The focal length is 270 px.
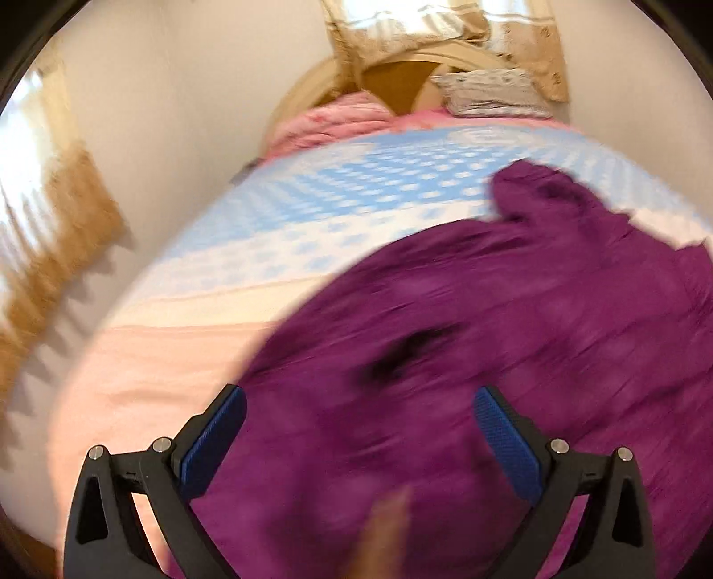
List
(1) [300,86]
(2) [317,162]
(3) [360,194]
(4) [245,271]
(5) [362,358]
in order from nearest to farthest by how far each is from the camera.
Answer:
(5) [362,358] < (4) [245,271] < (3) [360,194] < (2) [317,162] < (1) [300,86]

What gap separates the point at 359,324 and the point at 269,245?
11.44 inches

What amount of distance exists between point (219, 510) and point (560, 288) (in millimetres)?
343

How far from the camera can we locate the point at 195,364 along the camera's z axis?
28.3cm

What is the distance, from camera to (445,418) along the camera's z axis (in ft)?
0.512

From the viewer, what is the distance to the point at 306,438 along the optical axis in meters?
0.183

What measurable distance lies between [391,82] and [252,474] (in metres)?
1.786

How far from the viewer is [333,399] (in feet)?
0.602

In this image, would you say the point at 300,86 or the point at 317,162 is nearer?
the point at 317,162

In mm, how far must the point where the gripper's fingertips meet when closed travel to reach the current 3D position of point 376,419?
59

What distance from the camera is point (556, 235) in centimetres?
25.6

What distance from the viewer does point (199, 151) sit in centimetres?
161.8

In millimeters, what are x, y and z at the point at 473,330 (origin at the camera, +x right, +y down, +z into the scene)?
(86, 18, 195)

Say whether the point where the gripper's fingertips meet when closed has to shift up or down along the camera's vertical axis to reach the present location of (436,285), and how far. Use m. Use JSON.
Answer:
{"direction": "up", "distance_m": 0.053}

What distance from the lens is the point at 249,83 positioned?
50.89 inches

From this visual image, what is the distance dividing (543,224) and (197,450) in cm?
37.5

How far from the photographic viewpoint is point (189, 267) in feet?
1.620

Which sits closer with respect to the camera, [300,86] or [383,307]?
[383,307]

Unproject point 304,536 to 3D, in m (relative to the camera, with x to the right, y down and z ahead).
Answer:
(-0.036, 0.151, 0.131)

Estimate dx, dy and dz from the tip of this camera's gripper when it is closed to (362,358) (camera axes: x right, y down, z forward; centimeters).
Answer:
(0.3, 0.1, 5.9)

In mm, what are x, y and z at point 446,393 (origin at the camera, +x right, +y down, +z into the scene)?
(56, 57, 167)

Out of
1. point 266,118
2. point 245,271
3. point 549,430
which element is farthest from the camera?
point 266,118

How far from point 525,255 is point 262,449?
0.988 feet

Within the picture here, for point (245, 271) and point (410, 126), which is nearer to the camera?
point (245, 271)

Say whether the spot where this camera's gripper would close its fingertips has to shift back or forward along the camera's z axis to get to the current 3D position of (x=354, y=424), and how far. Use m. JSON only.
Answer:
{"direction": "forward", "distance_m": 0.043}

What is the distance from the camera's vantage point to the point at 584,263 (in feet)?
0.712

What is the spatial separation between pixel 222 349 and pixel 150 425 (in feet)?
0.443
